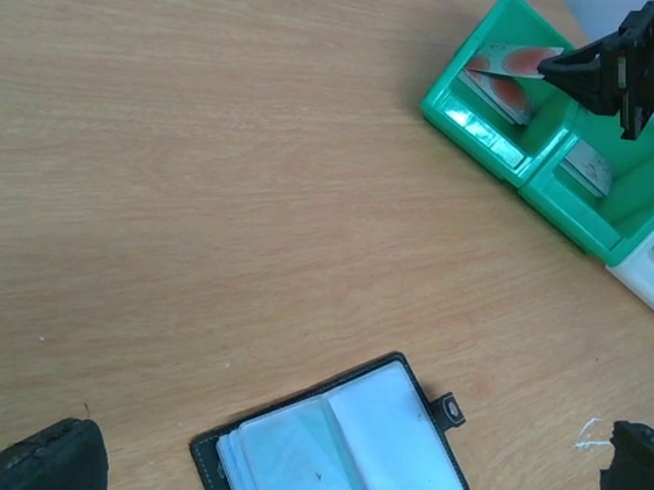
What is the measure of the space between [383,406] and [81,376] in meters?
0.177

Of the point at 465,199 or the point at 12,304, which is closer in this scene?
the point at 12,304

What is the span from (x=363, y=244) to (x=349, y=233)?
0.013 meters

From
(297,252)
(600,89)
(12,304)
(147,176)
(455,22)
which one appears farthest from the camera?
(455,22)

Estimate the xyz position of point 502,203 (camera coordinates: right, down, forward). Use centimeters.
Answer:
(16.7, -3.9, 50.3)

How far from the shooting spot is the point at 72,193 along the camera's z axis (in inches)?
12.86

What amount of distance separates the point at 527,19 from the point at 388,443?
1.474 ft

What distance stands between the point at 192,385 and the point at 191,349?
0.071 ft

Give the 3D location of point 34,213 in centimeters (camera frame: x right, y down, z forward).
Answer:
(-16.7, -1.8, 31.1)

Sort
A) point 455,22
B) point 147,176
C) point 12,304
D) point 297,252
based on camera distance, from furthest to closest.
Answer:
point 455,22 > point 297,252 > point 147,176 > point 12,304

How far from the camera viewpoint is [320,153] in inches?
16.97

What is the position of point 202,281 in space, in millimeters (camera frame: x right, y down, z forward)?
(-77, 23, 336)

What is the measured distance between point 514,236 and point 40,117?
1.276ft

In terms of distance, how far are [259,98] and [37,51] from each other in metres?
0.154

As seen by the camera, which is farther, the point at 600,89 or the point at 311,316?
the point at 600,89

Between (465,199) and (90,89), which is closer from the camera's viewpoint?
(90,89)

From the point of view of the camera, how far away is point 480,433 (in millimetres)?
371

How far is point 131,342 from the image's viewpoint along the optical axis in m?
0.300

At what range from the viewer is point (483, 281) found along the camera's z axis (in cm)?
44.3

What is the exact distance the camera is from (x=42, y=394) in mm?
270

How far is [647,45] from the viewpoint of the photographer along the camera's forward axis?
42.6cm

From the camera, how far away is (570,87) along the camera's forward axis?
48.2 centimetres

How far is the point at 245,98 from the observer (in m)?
0.423
